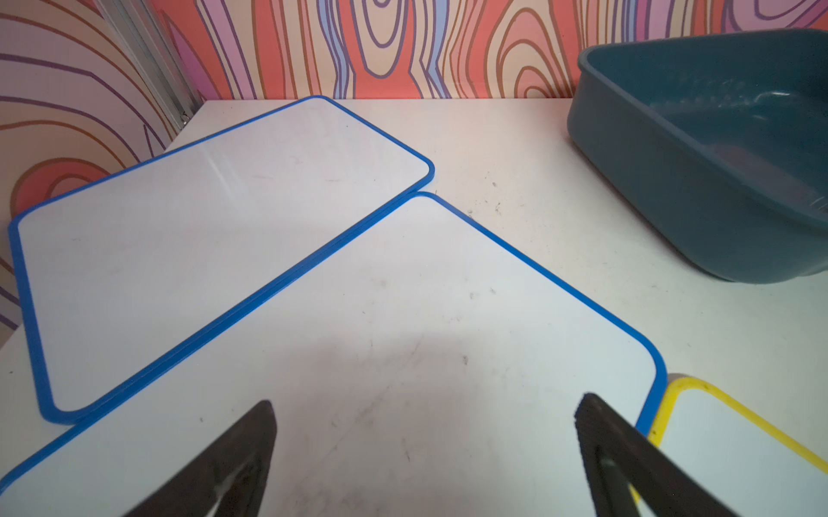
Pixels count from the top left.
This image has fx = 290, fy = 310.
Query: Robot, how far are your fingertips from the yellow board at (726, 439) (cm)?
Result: 17.3 centimetres
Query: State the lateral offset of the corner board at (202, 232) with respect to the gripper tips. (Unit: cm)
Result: left 16.6 centimetres
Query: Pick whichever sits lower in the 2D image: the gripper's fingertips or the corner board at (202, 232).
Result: the gripper's fingertips
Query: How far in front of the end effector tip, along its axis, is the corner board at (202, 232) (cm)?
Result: 14.7 centimetres
